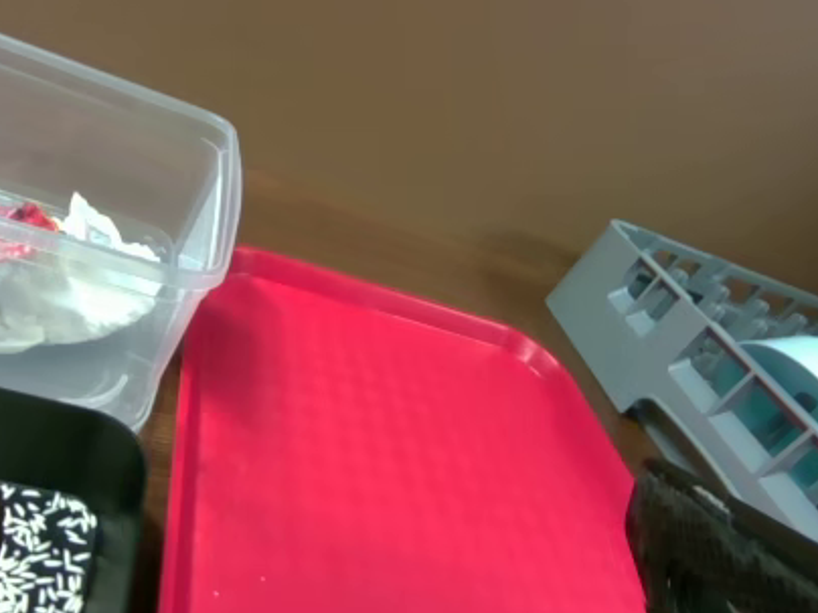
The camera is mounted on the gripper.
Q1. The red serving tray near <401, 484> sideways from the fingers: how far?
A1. Right: 5 cm.

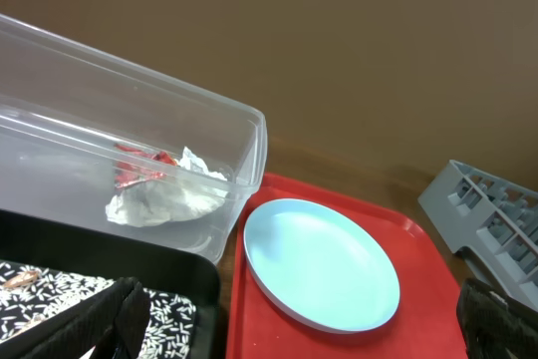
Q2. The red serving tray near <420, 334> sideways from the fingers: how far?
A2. Right: 13 cm.

